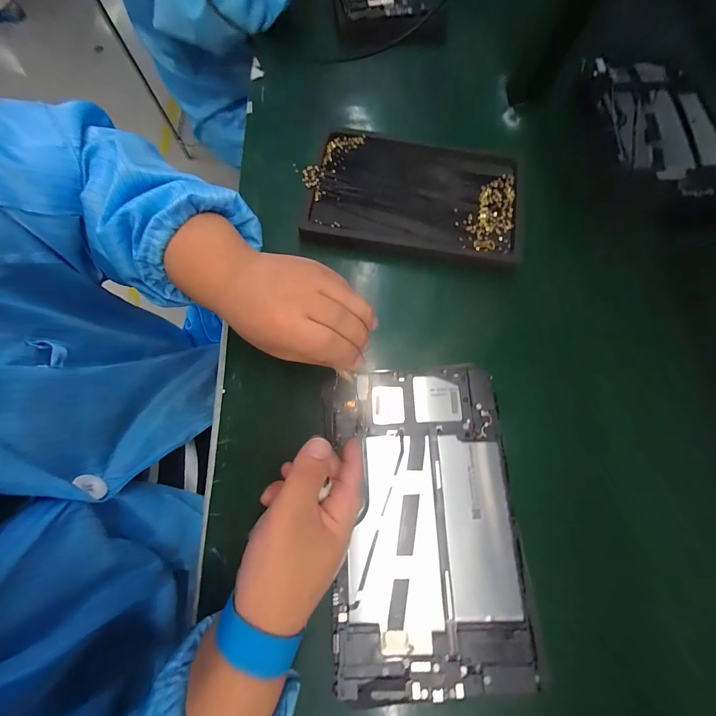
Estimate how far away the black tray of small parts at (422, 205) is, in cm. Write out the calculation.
Edges: (302, 180), (518, 212)
True span ≈ 25.9 cm
Span in pixels = √((518 − 302)² + (212 − 180)²) = 218 px
Focal length ≈ 310 px
Distance from the camera = focal length × true span / span in pixels = 310 × 25.9 / 218 = 36.8 cm
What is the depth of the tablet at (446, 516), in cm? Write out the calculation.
Edges: (412, 373), (438, 703)
True span ≈ 27.5 cm
Span in pixels = √((438 − 412)² + (703 − 373)²) = 331 px
Distance from the camera = focal length × true span / span in pixels = 310 × 27.5 / 331 = 25.8 cm
